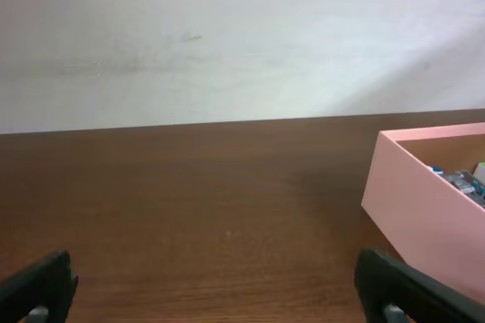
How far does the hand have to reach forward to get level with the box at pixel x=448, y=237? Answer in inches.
It's 4.7 in.

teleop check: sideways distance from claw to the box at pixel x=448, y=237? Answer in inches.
Close to 7.5 in to the right.

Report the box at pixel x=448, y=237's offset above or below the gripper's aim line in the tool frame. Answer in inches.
Go 3.6 in down.

